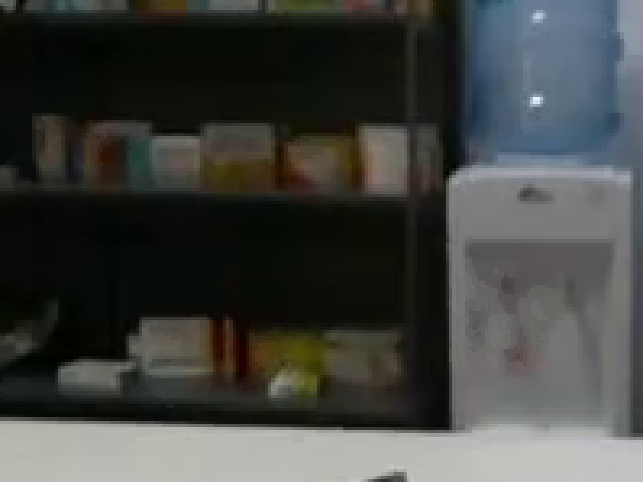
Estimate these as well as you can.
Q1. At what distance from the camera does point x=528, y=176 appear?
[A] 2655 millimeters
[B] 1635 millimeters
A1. [B]

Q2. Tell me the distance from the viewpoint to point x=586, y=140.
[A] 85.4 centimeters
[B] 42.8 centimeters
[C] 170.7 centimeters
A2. [C]

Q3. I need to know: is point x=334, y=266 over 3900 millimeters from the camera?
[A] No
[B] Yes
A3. [A]

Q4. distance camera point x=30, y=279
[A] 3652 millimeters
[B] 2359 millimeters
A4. [B]

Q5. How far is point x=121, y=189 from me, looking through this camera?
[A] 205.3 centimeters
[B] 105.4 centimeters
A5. [A]

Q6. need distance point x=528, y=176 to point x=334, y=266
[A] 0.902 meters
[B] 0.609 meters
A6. [B]

